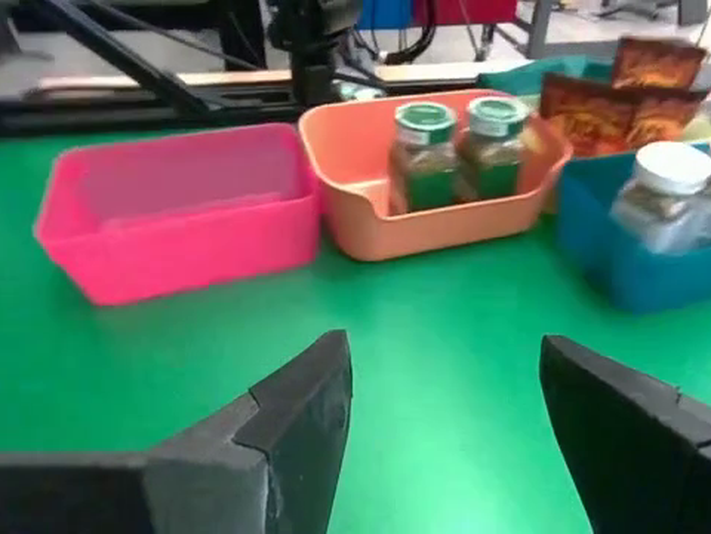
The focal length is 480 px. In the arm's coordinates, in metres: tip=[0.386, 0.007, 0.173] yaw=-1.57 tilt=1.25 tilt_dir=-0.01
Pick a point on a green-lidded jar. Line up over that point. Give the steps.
Green-lidded jar: pixel (422, 157)
Spot straight below the gripper: below the image
Offset right in the image ≈ 0.004 m
Offset up in the image ≈ 0.250 m
Image right, in the arm's axes = (cos(yaw), sin(yaw)) = (cos(-1.57), sin(-1.57)) = (0.001, -1.000)
Image up, in the arm's axes = (-sin(yaw), cos(yaw)) = (1.000, 0.001)
Move = offset right · image right + offset up · image up = 0.004 · (0.001, -1.000) + 0.250 · (1.000, 0.001) = (0.250, -0.004) m
Goal = tip + move = (0.386, 0.007) + (0.250, -0.004) = (0.636, 0.003) m
Distance to move = √(0.250² + (-0.004)²) = 0.250 m
Lined up before moving (within 0.02 m)? 0.250 ≥ 0.02, so no
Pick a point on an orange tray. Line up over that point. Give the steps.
Orange tray: pixel (347, 131)
Spot straight below the gripper: below the image
Offset right in the image ≈ -0.062 m
Offset up in the image ≈ 0.348 m
Image right, in the arm's axes = (cos(yaw), sin(yaw)) = (cos(-1.57), sin(-1.57)) = (0.001, -1.000)
Image up, in the arm's axes = (-sin(yaw), cos(yaw)) = (1.000, 0.001)
Move = offset right · image right + offset up · image up = -0.062 · (0.001, -1.000) + 0.348 · (1.000, 0.001) = (0.348, 0.062) m
Goal = tip + move = (0.386, 0.007) + (0.348, 0.062) = (0.734, 0.069) m
Distance to move = √(0.348² + 0.062²) = 0.353 m
Lined up before moving (within 0.02 m)? 0.353 ≥ 0.02, so no
